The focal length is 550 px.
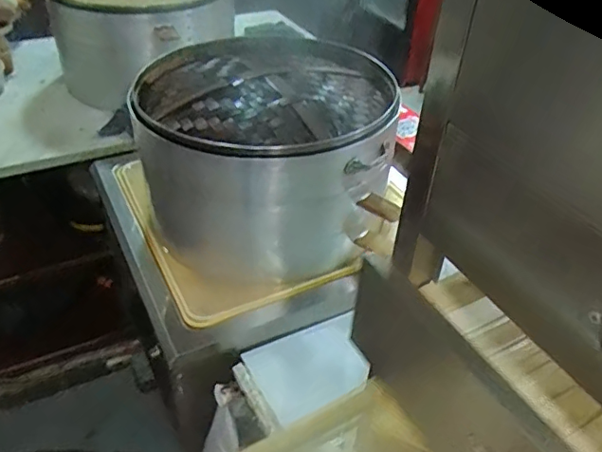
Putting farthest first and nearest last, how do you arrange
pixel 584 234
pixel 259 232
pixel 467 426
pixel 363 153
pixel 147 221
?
pixel 147 221, pixel 259 232, pixel 363 153, pixel 467 426, pixel 584 234

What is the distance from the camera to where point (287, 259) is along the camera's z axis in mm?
1061

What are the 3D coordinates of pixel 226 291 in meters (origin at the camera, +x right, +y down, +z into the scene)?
(-0.148, 0.130, 1.093)

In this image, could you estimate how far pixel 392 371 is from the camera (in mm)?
496

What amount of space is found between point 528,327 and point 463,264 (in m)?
0.073

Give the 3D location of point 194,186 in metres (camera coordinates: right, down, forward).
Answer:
(-0.213, -0.079, 1.110)

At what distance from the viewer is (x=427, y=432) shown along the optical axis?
0.497 metres

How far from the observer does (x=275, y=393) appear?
0.989 meters

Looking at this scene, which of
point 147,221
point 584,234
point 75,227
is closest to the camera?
point 584,234

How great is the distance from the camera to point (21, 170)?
139.5 centimetres

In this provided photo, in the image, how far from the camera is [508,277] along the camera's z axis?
1.301 feet

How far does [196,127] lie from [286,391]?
0.502 metres

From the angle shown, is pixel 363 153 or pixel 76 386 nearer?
pixel 363 153

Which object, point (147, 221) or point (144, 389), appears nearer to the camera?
point (147, 221)

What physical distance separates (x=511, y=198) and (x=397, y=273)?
0.109m

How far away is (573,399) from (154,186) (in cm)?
86.9

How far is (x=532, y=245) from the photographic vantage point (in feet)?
1.232

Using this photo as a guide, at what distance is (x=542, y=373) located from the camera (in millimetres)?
472

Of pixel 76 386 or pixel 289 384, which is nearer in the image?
pixel 289 384

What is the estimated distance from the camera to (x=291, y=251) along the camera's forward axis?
104.6cm

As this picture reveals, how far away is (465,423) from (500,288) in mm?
149

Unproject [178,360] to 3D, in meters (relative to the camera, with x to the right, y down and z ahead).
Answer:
(-0.205, 0.225, 0.927)

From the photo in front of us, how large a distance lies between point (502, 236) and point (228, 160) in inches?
26.95
